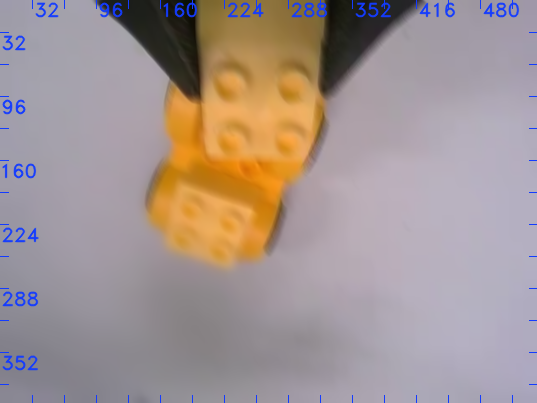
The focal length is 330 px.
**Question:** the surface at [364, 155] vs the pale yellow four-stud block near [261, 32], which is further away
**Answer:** surface at [364, 155]

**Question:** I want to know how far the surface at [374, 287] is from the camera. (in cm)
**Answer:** 19.7

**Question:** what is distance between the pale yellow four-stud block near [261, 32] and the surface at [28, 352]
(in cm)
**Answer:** 35.2

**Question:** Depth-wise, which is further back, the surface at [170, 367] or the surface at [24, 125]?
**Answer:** surface at [170, 367]

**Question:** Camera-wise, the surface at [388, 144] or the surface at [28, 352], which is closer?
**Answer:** surface at [388, 144]

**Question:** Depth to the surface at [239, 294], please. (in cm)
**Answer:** 21.5

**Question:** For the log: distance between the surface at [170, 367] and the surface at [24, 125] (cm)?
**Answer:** 21.6

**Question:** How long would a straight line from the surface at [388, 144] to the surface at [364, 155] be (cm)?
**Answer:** 1.2

